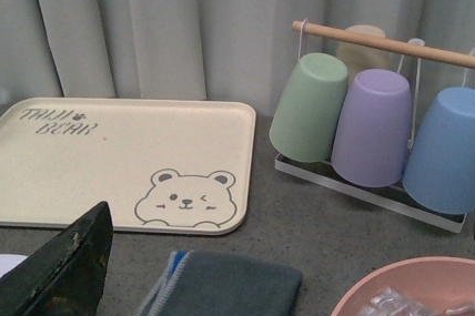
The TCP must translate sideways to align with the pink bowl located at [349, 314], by six centimetres right.
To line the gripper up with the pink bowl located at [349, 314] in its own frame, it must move twenty-one centimetres down.
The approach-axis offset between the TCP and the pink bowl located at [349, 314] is twelve centimetres.
